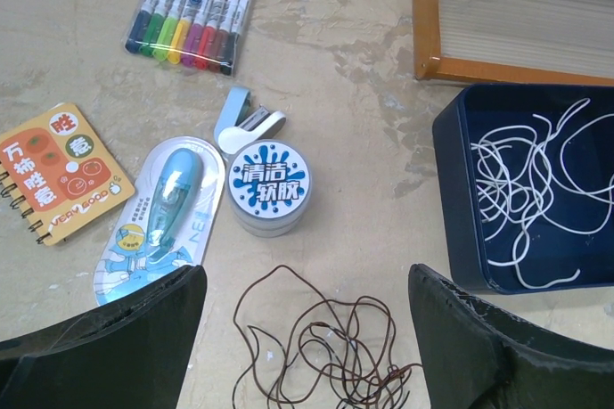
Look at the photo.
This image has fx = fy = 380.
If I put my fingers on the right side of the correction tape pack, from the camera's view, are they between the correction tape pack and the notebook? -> No
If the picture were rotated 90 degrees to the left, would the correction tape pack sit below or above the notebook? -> Above
